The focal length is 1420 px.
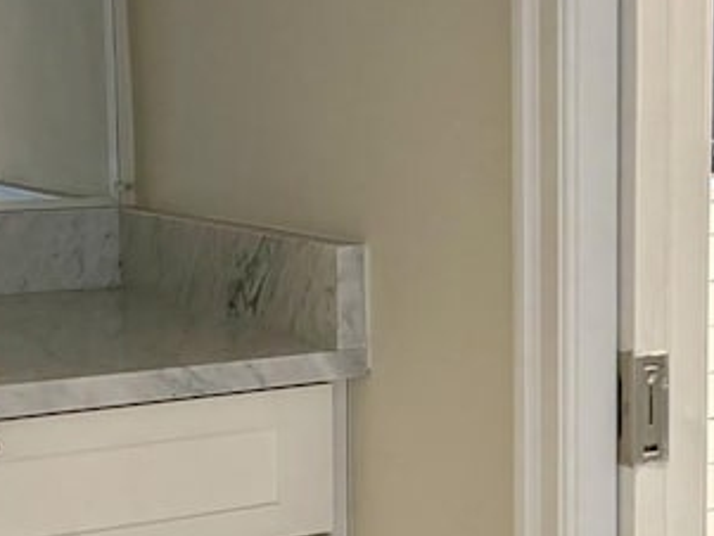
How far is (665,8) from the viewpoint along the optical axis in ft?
3.73

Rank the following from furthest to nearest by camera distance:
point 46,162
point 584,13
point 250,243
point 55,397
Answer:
point 46,162
point 250,243
point 55,397
point 584,13

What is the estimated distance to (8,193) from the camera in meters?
2.01

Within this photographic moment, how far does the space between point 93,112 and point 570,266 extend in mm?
1069

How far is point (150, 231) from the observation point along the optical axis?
1964 mm

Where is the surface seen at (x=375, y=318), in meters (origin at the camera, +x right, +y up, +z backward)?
(0.02, -0.05, -1.48)

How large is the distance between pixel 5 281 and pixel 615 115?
1116 millimetres

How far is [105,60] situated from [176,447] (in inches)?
30.9

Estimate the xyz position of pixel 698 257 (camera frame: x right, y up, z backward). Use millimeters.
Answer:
(291, 9, -1189)

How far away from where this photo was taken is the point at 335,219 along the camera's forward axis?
1.54 m

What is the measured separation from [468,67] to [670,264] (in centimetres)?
26

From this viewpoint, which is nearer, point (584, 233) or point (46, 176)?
point (584, 233)

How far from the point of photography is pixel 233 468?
147 cm

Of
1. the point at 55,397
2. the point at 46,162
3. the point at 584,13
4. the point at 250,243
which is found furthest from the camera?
the point at 46,162

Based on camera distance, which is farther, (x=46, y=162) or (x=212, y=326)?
(x=46, y=162)

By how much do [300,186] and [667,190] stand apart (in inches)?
21.6

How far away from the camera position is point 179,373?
144cm

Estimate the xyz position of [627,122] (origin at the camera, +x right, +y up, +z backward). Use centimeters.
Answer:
(22, 12, -115)

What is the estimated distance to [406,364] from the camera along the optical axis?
1422 millimetres

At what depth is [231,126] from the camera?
177 centimetres

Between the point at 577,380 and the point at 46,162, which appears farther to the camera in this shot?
the point at 46,162

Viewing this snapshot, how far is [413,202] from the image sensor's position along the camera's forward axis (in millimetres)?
1381

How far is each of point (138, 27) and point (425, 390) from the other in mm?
858
